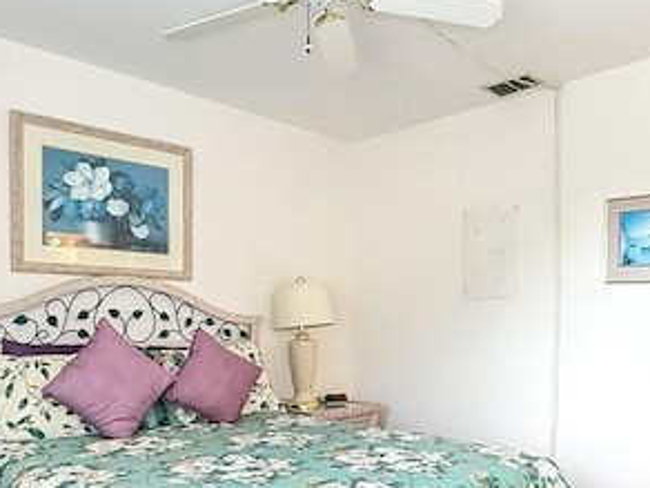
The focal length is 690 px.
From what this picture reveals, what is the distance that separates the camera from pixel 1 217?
3.41 metres

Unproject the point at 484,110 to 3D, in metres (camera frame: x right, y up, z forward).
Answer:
(0.98, 0.79, 4.24)

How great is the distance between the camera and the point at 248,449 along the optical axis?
2.63 meters

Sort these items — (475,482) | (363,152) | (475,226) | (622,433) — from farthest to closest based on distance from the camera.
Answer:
(363,152) > (475,226) > (622,433) > (475,482)

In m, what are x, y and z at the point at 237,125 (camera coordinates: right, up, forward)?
(-0.52, 0.69, 4.38)

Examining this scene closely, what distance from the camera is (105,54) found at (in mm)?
3613

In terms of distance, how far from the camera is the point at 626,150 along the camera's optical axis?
3.53m

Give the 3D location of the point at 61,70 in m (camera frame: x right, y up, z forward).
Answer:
(-1.28, 0.83, 3.66)

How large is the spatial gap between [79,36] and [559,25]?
2.18 meters

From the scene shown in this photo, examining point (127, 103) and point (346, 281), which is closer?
point (127, 103)

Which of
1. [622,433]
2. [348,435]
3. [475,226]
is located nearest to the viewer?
[348,435]

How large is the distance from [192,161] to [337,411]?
5.49 feet

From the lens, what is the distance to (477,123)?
14.0 ft

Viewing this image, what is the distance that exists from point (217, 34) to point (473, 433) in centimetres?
264

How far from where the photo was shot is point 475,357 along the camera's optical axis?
13.6ft

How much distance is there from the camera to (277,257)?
451 centimetres

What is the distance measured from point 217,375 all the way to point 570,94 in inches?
94.8

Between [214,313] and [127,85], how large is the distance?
1.31 meters

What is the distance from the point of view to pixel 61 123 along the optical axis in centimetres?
361

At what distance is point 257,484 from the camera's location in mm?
2037

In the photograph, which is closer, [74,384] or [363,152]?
[74,384]

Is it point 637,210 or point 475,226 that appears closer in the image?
point 637,210

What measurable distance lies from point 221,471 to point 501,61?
245cm
